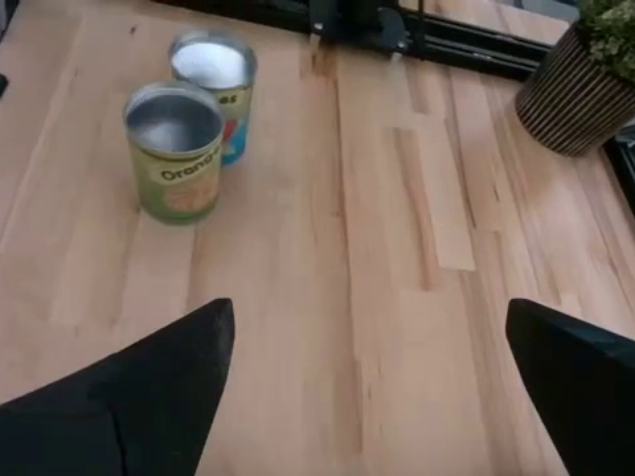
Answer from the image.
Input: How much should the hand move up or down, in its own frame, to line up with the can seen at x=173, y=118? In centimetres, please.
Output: Up 3 centimetres
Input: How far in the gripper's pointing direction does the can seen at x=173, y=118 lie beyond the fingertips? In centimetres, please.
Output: 21 centimetres
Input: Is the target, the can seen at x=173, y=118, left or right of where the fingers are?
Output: Left
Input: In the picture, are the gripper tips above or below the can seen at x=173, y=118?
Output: Below
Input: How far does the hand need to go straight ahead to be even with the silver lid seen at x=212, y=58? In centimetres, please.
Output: 26 centimetres
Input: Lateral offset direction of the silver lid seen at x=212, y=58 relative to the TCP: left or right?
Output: Left
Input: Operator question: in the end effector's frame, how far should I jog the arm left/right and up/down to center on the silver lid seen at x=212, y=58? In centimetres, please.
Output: Left 11 centimetres, up 7 centimetres
